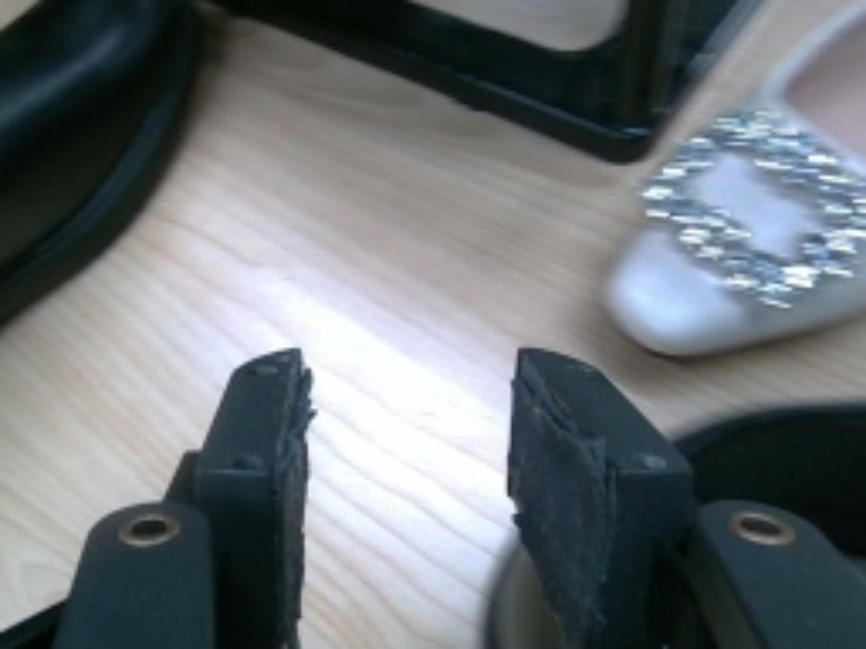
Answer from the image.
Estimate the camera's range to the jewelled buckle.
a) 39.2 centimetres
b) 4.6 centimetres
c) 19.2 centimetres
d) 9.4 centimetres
c
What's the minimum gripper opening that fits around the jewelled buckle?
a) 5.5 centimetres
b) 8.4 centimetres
a
